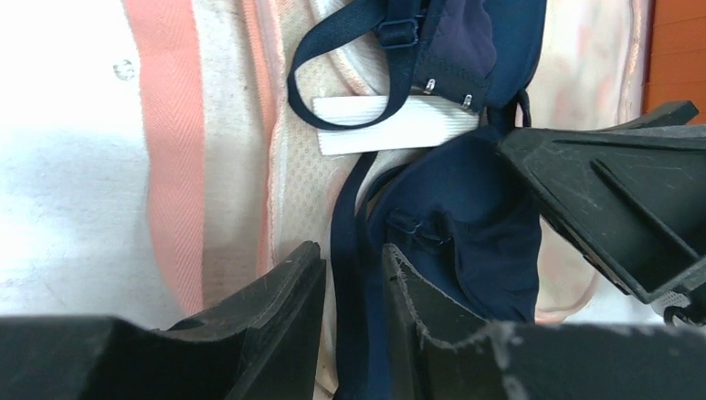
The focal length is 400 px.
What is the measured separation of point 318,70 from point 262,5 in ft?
0.101

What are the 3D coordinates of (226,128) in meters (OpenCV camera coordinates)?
(-0.048, -0.027, 0.151)

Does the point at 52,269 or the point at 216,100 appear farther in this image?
the point at 216,100

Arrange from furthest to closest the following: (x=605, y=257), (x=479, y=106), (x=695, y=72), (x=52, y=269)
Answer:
(x=695, y=72), (x=479, y=106), (x=605, y=257), (x=52, y=269)

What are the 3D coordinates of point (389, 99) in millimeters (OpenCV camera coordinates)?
(15, -42, 165)

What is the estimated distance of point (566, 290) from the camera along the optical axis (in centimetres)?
29.9

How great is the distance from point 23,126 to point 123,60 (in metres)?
0.035

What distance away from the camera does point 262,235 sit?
0.162 meters

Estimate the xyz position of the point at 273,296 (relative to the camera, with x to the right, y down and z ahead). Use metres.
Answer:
(-0.018, 0.022, 0.091)

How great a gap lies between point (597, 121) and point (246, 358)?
359mm

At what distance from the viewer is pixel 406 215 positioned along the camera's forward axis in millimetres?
174

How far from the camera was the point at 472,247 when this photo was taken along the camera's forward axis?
190mm

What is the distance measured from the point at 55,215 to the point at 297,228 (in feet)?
0.264

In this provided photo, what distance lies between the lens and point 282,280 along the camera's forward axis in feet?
0.331

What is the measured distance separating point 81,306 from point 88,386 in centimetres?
12.4

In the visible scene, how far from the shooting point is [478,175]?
189 millimetres

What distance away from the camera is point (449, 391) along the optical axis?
1.63 inches

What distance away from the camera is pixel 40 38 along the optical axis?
117 millimetres

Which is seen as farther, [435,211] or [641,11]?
[641,11]

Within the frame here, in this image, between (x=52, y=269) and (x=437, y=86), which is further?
(x=437, y=86)

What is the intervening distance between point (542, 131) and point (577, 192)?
0.028 m

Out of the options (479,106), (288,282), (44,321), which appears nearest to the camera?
(44,321)

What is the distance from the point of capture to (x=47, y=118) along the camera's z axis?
0.120m
